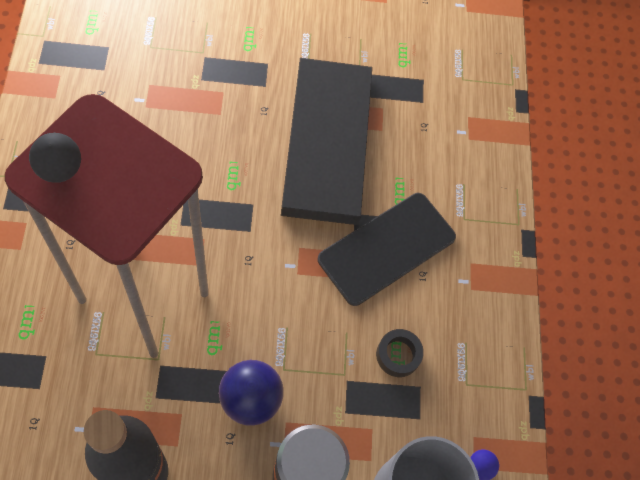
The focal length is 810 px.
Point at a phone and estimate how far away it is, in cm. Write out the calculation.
Position in the image: (386, 248)
Endpoints: (369, 221), (404, 274)
Size in pixels = sqrt((404 - 369)^2 + (274 - 221)^2) = 64 px
Real size ≈ 7.6 cm
Depth = focal length * real size / size in pixels = 810 * 7.6 / 64 = 96.2 cm
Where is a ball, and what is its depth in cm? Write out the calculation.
Position in the image: (251, 392)
Endpoints: (251, 360), (251, 425)
Size in pixels = 425 - 360 = 65 px
Real size ≈ 6.5 cm
Depth = focal length * real size / size in pixels = 810 * 6.5 / 65 = 81.0 cm
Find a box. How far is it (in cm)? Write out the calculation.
Position in the image: (328, 142)
Endpoints: (290, 136), (366, 145)
Size in pixels = sqrt((366 - 290)^2 + (145 - 136)^2) = 77 px
Real size ≈ 9.1 cm
Depth = focal length * real size / size in pixels = 810 * 9.1 / 77 = 95.7 cm
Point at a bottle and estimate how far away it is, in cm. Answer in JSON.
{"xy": [122, 448], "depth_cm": 64.0}
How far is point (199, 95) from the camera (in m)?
1.015
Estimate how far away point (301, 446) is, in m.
0.733
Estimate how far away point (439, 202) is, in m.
0.985
